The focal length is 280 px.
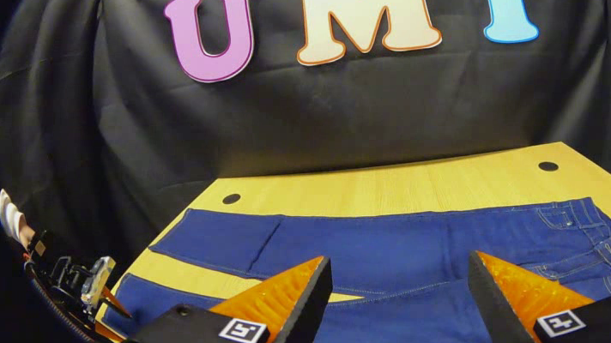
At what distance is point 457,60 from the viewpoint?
52.4 centimetres

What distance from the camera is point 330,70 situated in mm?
605

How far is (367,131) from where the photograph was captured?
2.183ft

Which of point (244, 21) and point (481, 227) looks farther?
point (244, 21)

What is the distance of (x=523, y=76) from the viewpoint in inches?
19.58

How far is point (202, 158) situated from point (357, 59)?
54.8 centimetres

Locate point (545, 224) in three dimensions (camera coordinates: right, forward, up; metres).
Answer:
(0.401, 0.337, -0.125)

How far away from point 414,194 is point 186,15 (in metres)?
0.753

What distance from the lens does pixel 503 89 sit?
0.529 metres

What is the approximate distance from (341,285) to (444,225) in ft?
0.734

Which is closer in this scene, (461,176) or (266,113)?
(461,176)

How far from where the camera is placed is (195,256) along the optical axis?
555 millimetres

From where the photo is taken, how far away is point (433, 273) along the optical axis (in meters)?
0.358

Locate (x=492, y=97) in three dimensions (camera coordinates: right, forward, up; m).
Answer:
(0.459, 0.547, 0.209)

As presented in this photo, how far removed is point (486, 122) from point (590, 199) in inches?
14.17

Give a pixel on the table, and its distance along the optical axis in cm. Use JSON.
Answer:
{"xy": [396, 184], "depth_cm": 62.0}

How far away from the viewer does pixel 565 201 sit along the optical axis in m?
0.350
